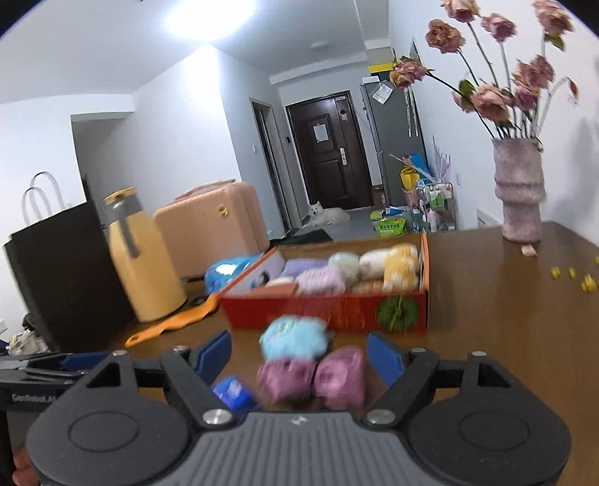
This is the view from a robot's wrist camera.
**Question:** I wonder if the point at 224,209 is further away from the camera than the point at 150,105. Answer yes or no.
**Answer:** no

**Question:** Find the difference in distance from the camera, the point at 319,213 versus the point at 169,71. A rough figure will do. Tell me briefly.
**Answer:** That's about 1.8 m.

**Question:** In this image, is the point at 491,267 over 0.6 m away from the camera? Answer yes or no.
**Answer:** no

**Question:** Which is closer to where the photo was taken from, the point at 89,272 or the point at 306,58? Tell me briefly.
**Answer:** The point at 89,272 sits closer.

**Question:** What distance separates the point at 224,209 from the point at 306,58? A rough figure will do. Tell me briefly.
**Answer:** Around 4.2 m, point to point.

